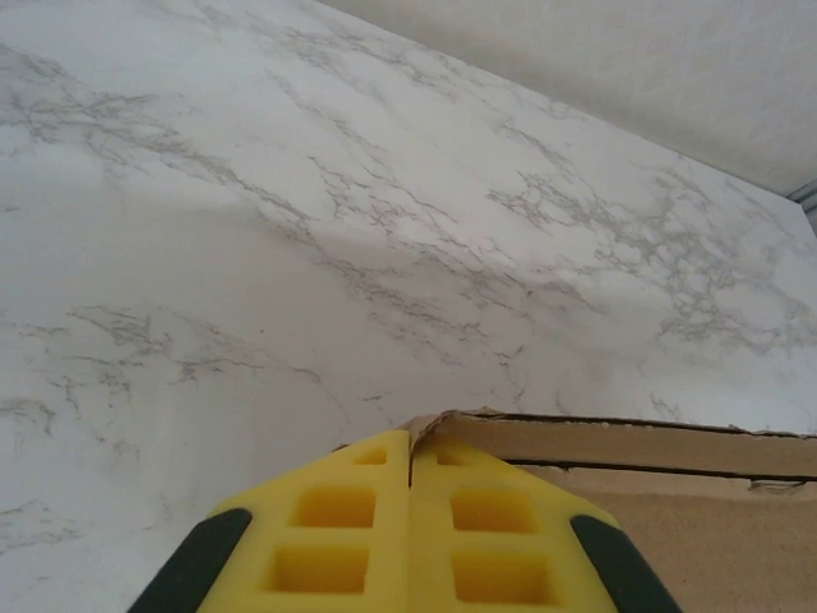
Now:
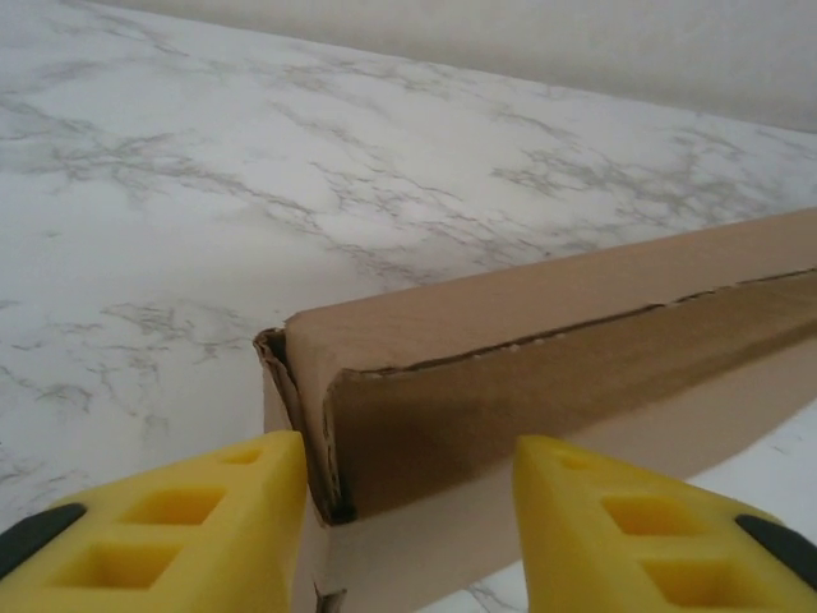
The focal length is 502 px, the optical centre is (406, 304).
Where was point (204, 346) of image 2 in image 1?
[183, 365]
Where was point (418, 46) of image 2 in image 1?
[430, 31]
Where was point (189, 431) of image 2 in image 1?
[162, 462]
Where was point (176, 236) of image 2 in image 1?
[157, 229]
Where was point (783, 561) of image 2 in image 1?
on the gripper
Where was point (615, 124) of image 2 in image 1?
[607, 155]
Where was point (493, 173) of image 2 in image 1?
[488, 194]
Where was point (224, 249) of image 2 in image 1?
[209, 251]
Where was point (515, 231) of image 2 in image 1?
[502, 264]
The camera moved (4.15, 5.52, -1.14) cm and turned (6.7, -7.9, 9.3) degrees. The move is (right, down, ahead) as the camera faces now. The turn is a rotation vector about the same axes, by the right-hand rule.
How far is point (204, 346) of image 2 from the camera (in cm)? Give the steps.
Same point in image 1: (183, 365)
Lens distortion: small
Without the rotation = (183, 365) rotated by (-6.7, 7.9, -9.3) degrees = (274, 450)
Disparity in y = 450 − 346 = 104 px
Pixels from centre = 450 − 304 = 146 px
Depth = (focal length × move down − pixels from centre × move ahead) / disparity = (502 × 5.52 − 146 × (-1.14)) / 104 = (2771.04 − (-166.44)) / 104 = 2937.48 / 104 = 28.2 cm
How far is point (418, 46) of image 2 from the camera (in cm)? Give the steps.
Same point in image 1: (430, 31)
Lens distortion: small
Without the rotation = (430, 31) rotated by (-6.7, 7.9, -9.3) degrees = (459, 95)
Disparity in y = 95 − 46 = 49 px
Pixels from centre = 95 − 304 = -209 px
Depth = (focal length × move down − pixels from centre × move ahead) / disparity = (502 × 5.52 − (-209) × (-1.14)) / 49 = (2771.04 − 238.26) / 49 = 2532.78 / 49 = 51.7 cm
